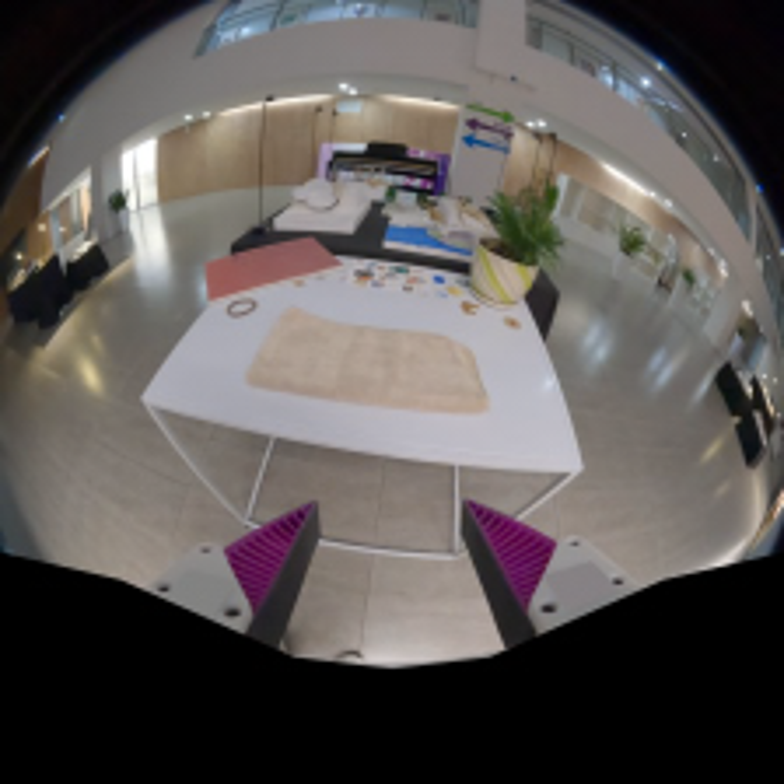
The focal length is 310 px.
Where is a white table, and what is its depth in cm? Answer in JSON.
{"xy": [246, 411], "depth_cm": 44.7}
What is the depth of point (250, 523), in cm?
101.1
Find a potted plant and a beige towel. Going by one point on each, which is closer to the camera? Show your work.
Potted plant: pixel (519, 239), depth ~ 60.2 cm
Beige towel: pixel (369, 362), depth ~ 52.5 cm
Comparison: 52.5 < 60.2
Closer: beige towel
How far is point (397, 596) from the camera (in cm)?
94.7
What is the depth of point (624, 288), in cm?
368.3
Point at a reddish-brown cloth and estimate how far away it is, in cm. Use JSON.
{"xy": [267, 264], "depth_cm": 76.4}
